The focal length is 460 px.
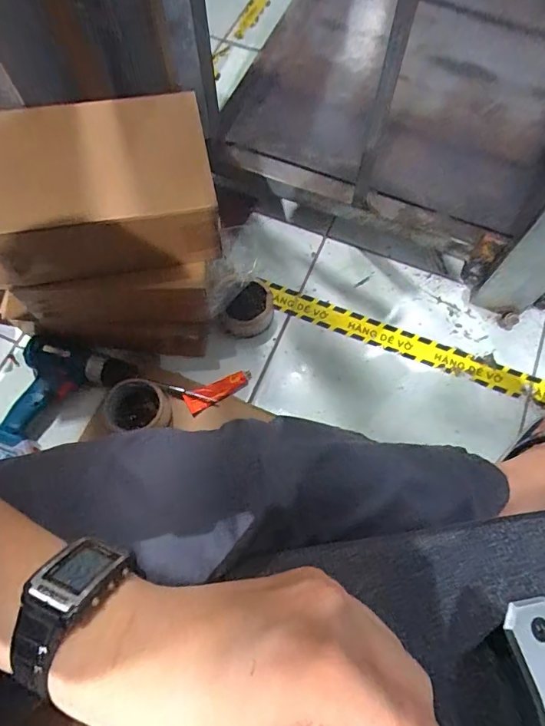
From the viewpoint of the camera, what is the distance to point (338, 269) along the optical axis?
0.81 meters

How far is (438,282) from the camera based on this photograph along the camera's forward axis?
31.36 inches

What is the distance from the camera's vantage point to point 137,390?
27.72 inches

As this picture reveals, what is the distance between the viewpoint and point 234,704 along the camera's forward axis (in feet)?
0.51

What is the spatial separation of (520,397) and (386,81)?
1.633 feet

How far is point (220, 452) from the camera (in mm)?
361

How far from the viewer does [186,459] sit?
13.78 inches

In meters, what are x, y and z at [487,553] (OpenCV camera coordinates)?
(0.124, 0.110, 0.264)

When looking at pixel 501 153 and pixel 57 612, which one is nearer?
pixel 57 612

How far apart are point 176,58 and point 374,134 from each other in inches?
11.44

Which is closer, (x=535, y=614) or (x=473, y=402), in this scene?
(x=535, y=614)

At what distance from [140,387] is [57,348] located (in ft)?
0.48

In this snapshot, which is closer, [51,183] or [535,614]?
[535,614]

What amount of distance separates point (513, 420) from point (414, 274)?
0.29 meters

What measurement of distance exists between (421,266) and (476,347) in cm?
17.1

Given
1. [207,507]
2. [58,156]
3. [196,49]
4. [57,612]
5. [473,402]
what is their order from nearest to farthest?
[57,612] → [207,507] → [58,156] → [196,49] → [473,402]

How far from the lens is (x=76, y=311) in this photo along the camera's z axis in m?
0.62

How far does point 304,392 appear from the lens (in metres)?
0.73

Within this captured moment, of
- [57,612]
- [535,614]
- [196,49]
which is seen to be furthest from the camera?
[196,49]

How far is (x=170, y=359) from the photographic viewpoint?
2.447ft

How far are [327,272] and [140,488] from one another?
0.58 metres

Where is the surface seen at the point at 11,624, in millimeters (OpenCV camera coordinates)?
(-104, 104, 182)

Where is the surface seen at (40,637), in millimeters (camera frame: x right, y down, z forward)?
(-89, 105, 175)
